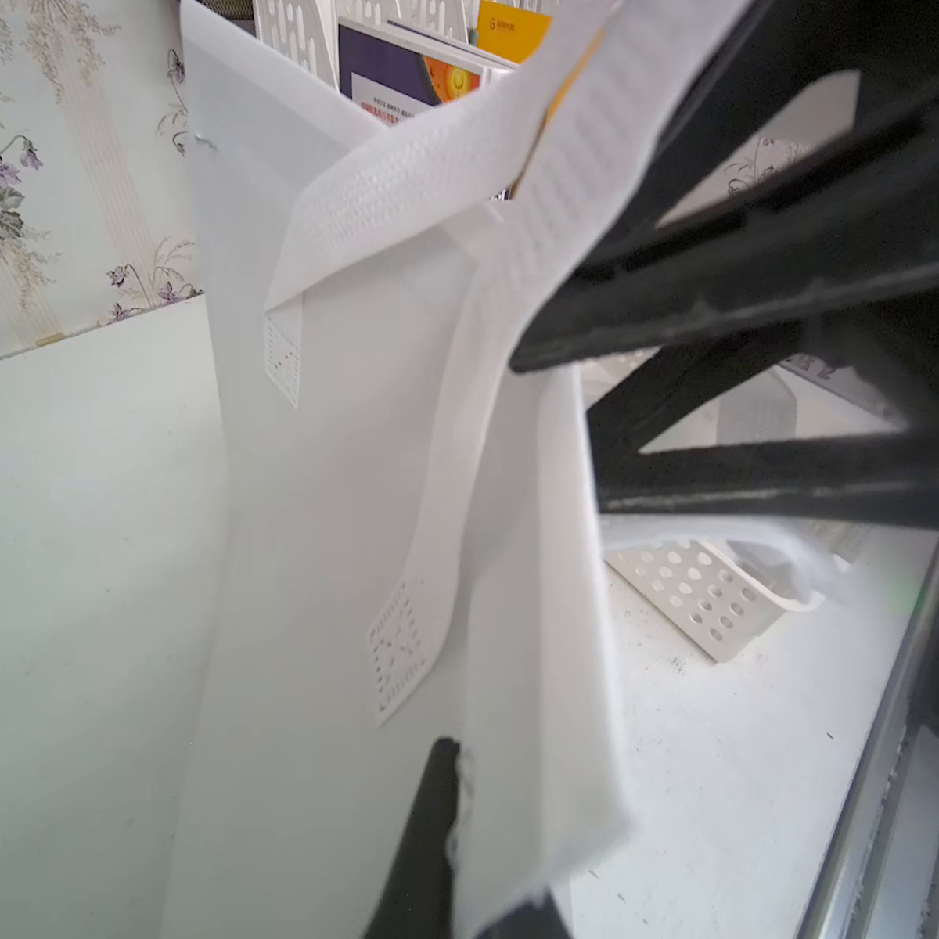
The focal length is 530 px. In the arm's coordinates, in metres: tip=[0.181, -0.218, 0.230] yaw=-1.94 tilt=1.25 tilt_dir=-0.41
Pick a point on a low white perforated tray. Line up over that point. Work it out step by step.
Low white perforated tray: at (700, 602)
Spot straight below the gripper: (406, 920)
Error right in the picture ~ 0.179 m
Error up in the picture ~ 0.151 m
Picture right, in the arm's axes = (cos(yaw), sin(yaw)) = (cos(-1.94), sin(-1.94)) = (-0.361, -0.933)
Picture up, in the arm's axes = (-sin(yaw), cos(yaw)) = (0.933, -0.361)
Move = error right * picture right + error up * picture up = 0.179 * (-0.361, -0.933) + 0.151 * (0.933, -0.361) = (0.076, -0.222) m
Target = tip + move = (0.181, -0.218) + (0.076, -0.222) = (0.257, -0.440) m
Distance to move = sqrt(0.076**2 + (-0.222)**2) = 0.235 m
Lined up already (within 0.02 m)? 0.235 >= 0.02, so no
